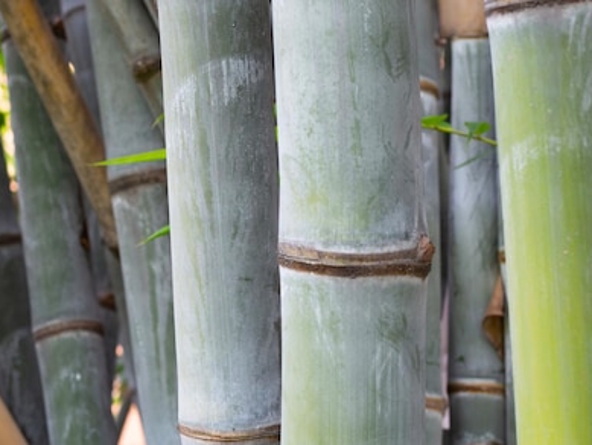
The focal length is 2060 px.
[INFO] the bamboo ring joint at [358, 261] long side: 0.11 m.
[INFO] camera depth of the bamboo ring joint at [358, 261]: 1.43 m.
